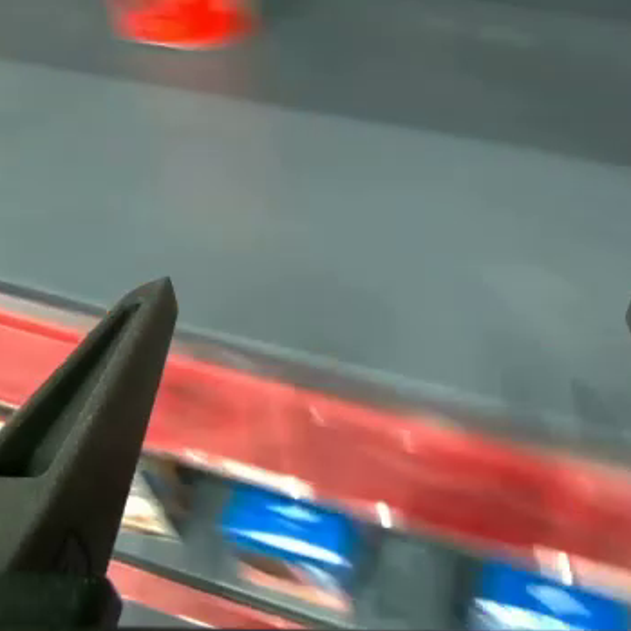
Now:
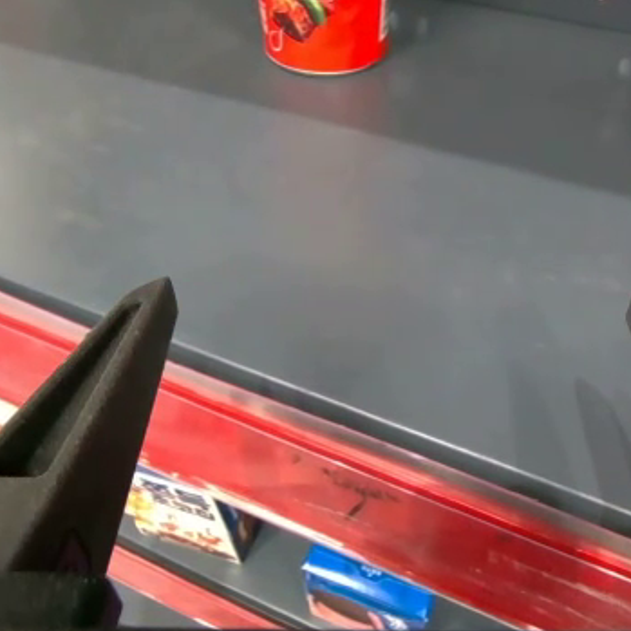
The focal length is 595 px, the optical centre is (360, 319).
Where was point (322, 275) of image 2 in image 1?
[158, 229]
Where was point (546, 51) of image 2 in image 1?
[392, 18]
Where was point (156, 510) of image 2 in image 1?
hidden
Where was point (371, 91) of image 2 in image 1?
[220, 64]
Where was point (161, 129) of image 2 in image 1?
[10, 111]
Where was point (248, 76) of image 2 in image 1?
[101, 58]
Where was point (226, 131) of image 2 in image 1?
[75, 108]
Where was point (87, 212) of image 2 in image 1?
out of view
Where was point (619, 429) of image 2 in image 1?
[424, 337]
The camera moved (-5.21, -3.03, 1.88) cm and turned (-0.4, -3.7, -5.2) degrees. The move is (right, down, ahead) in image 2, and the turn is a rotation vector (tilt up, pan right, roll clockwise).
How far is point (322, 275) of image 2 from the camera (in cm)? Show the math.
Same point in image 1: (158, 229)
Lens distortion: small
Corrected for the turn = (158, 229) rotated by (0.4, 3.7, 5.2) degrees = (209, 211)
Shift in x = 209 - 322 = -113 px
Pixels from centre = 209 - 360 = -151 px
Depth = (focal length * move right - pixels from centre * move ahead) / shift = (595 * (-5.21) - (-151) * 1.88) / (-113) = (-3099.95 - (-283.88)) / (-113) = -2816.07 / (-113) = 24.9 cm
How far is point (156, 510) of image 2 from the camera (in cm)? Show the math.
Same point in image 1: hidden, so can't triangulate
Estimated depth ~ 53.6 cm
